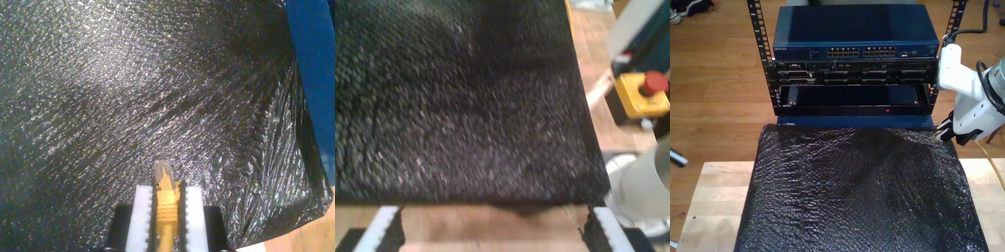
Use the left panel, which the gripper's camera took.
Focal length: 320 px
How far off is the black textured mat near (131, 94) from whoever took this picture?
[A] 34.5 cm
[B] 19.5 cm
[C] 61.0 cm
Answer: [A]
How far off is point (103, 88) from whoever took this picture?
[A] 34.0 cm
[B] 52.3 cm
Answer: [A]
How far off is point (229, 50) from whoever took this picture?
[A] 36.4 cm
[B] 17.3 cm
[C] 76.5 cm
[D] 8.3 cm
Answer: [A]
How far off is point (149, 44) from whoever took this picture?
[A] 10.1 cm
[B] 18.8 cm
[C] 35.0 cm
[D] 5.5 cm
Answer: [C]
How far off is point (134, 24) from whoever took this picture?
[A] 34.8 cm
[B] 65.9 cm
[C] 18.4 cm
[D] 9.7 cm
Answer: [A]
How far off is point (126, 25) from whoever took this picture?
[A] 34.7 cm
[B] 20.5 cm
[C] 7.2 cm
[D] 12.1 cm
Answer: [A]
